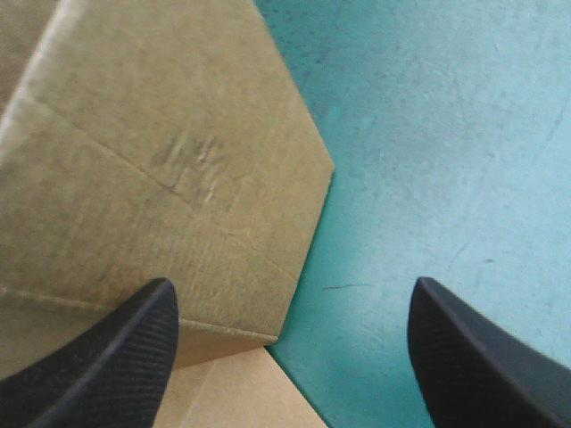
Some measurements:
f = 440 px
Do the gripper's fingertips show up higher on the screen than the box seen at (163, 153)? No.
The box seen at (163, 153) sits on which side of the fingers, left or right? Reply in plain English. Left, that's it.
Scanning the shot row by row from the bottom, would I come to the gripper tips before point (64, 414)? No.
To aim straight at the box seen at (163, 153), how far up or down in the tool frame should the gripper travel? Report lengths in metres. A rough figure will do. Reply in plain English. That's 0.04 m up, gripper frame.
